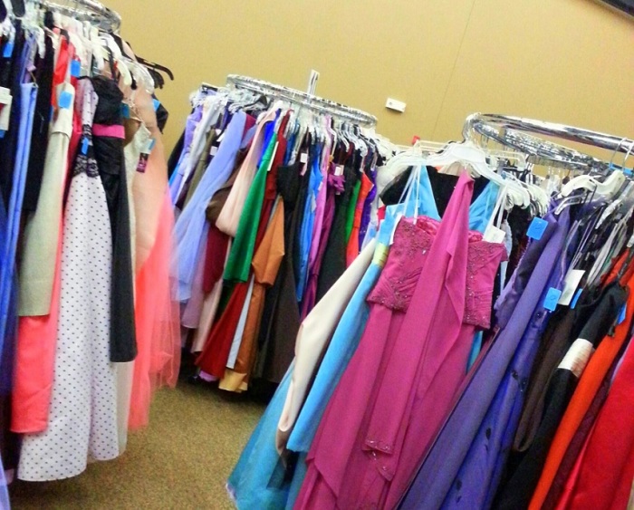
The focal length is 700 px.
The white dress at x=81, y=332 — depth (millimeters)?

I'd say 2340 mm.

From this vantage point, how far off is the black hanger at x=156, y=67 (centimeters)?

I'd estimate 288.8 cm.

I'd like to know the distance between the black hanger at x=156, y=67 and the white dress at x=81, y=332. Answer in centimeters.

approx 117.9 cm

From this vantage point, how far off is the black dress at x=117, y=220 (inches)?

Around 96.0 in.

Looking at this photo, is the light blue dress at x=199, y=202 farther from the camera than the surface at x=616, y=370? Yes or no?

yes

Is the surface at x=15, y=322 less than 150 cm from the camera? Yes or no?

no

